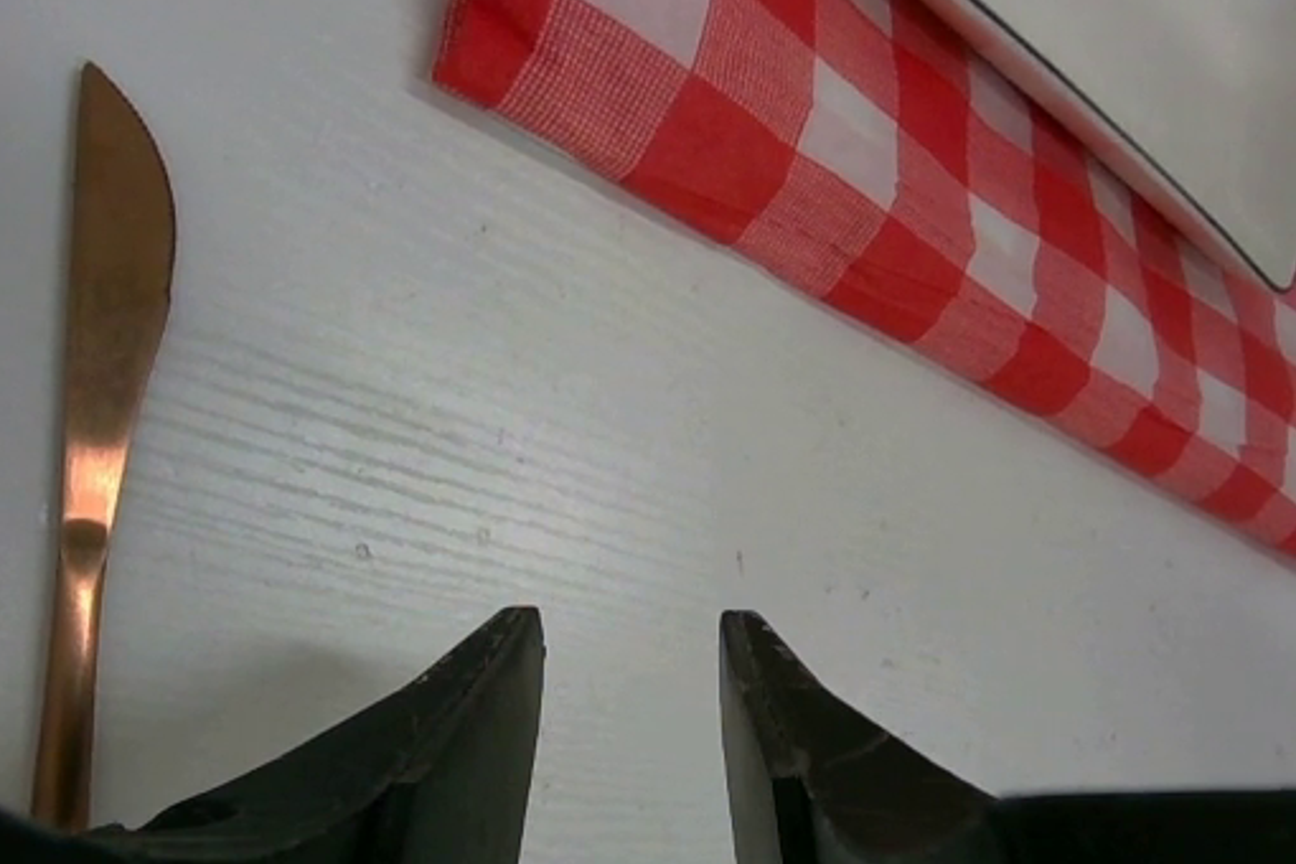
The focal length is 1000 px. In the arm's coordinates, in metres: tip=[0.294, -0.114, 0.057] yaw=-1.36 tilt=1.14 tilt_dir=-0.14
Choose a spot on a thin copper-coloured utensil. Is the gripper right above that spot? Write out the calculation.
Thin copper-coloured utensil: pixel (120, 191)
Spot straight below the gripper: (484, 637)
Gap right in the image ~ -0.068 m
Gap up in the image ~ 0.071 m
Image right, in the arm's axes = (cos(yaw), sin(yaw)) = (cos(-1.36), sin(-1.36)) = (0.209, -0.978)
Image up, in the arm's axes = (-sin(yaw), cos(yaw)) = (0.978, 0.209)
Move = gap right * image right + gap up * image up = -0.068 * (0.209, -0.978) + 0.071 * (0.978, 0.209) = (0.055, 0.081) m
New position = tip + move = (0.294, -0.114) + (0.055, 0.081) = (0.349, -0.033) m
Length of the move = sqrt(0.055**2 + 0.081**2) = 0.098 m
Lined up (within 0.02 m)? 0.098 >= 0.02, so no
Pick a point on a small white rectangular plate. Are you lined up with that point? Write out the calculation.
Small white rectangular plate: pixel (1152, 19)
Spot straight below the gripper: (484, 637)
Gap right in the image ~ 0.220 m
Gap up in the image ~ 0.203 m
Image right, in the arm's axes = (cos(yaw), sin(yaw)) = (cos(-1.36), sin(-1.36)) = (0.209, -0.978)
Image up, in the arm's axes = (-sin(yaw), cos(yaw)) = (0.978, 0.209)
Move = gap right * image right + gap up * image up = 0.220 * (0.209, -0.978) + 0.203 * (0.978, 0.209) = (0.245, -0.173) m
New position = tip + move = (0.294, -0.114) + (0.245, -0.173) = (0.539, -0.287) m
Length of the move = sqrt(0.245**2 + (-0.173)**2) = 0.300 m
Lined up (within 0.02 m)? 0.300 >= 0.02, so no
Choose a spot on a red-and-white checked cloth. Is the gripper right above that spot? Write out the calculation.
Red-and-white checked cloth: pixel (712, 49)
Spot straight below the gripper: (484, 637)
Gap right in the image ~ 0.035 m
Gap up in the image ~ 0.121 m
Image right, in the arm's axes = (cos(yaw), sin(yaw)) = (cos(-1.36), sin(-1.36)) = (0.209, -0.978)
Image up, in the arm's axes = (-sin(yaw), cos(yaw)) = (0.978, 0.209)
Move = gap right * image right + gap up * image up = 0.035 * (0.209, -0.978) + 0.121 * (0.978, 0.209) = (0.126, -0.009) m
New position = tip + move = (0.294, -0.114) + (0.126, -0.009) = (0.420, -0.123) m
Length of the move = sqrt(0.126**2 + (-0.009)**2) = 0.126 m
Lined up (within 0.02 m)? 0.126 >= 0.02, so no
